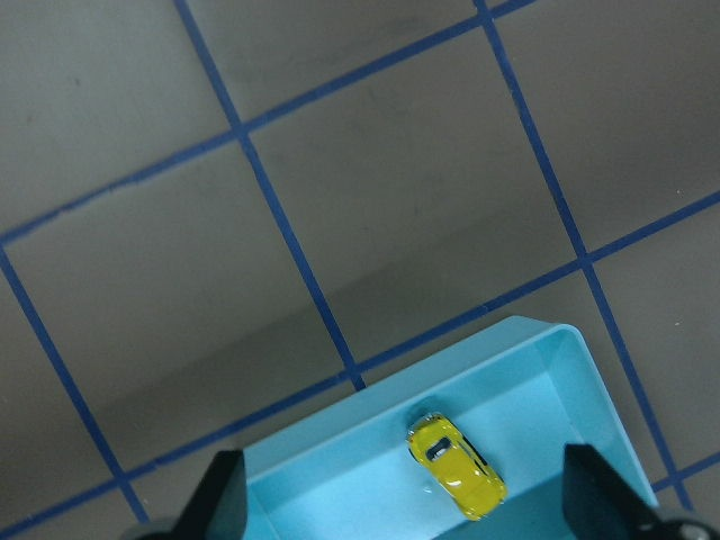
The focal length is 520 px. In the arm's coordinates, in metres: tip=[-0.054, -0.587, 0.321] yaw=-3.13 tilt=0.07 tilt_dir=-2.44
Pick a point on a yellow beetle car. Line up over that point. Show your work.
Yellow beetle car: pixel (441, 449)
Going straight down, the gripper lands at: (358, 316)
Offset right in the image ~ 0.069 m
Offset up in the image ~ -0.114 m
Image right, in the arm's axes = (cos(yaw), sin(yaw)) = (cos(-3.13), sin(-3.13)) = (-1.000, -0.012)
Image up, in the arm's axes = (-sin(yaw), cos(yaw)) = (0.012, -1.000)
Move = offset right * image right + offset up * image up = 0.069 * (-1.000, -0.012) + (-0.114) * (0.012, -1.000) = (-0.070, 0.113) m
New position = tip + move = (-0.054, -0.587) + (-0.070, 0.113) = (-0.124, -0.474) m
Distance to move = sqrt((-0.070)**2 + 0.113**2) = 0.133 m
Already lined up (within 0.02 m)? 0.133 >= 0.02, so no
